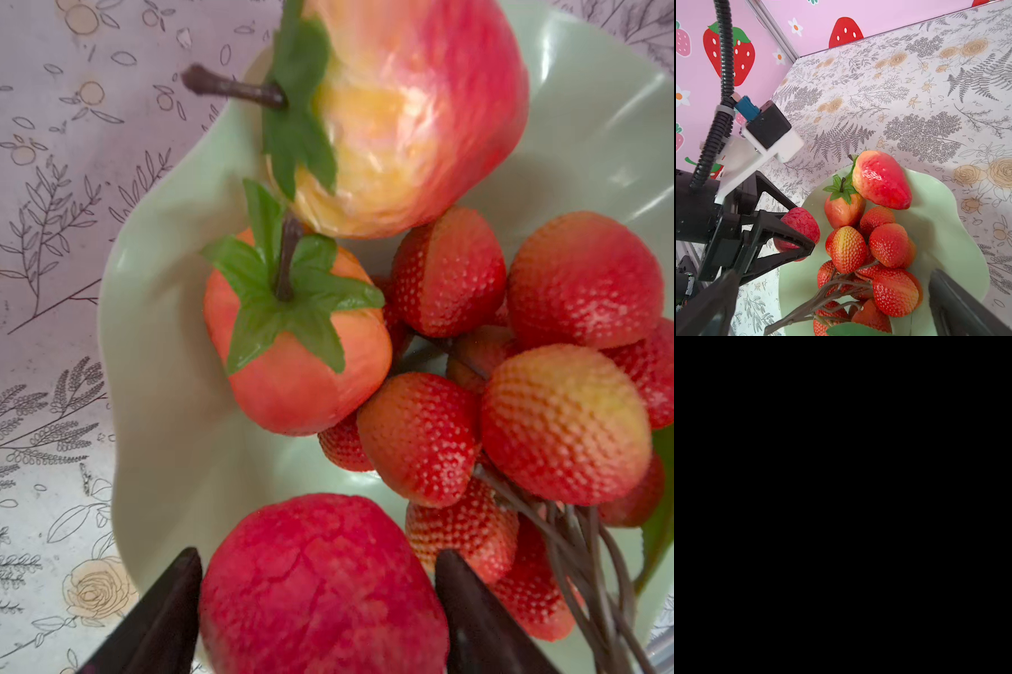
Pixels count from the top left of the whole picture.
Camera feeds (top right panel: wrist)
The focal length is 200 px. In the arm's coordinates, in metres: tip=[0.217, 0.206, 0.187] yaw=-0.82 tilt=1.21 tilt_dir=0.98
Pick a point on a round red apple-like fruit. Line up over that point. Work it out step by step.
Round red apple-like fruit: at (800, 225)
Spot straight below the gripper: (895, 303)
Error right in the picture ≈ -0.067 m
Error up in the picture ≈ 0.062 m
Picture right, in the arm's axes = (cos(yaw), sin(yaw)) = (cos(-0.82), sin(-0.82)) = (0.682, -0.731)
Picture up, in the arm's axes = (-sin(yaw), cos(yaw)) = (0.731, 0.682)
Move = error right × picture right + error up × picture up = -0.067 × (0.682, -0.731) + 0.062 × (0.731, 0.682) = (0.000, 0.091) m
New position = tip + move = (0.217, 0.206) + (0.000, 0.091) = (0.217, 0.297) m
Distance to move = √(0.000² + 0.091²) = 0.091 m
Lined up already (within 0.02 m)? 0.091 ≥ 0.02, so no
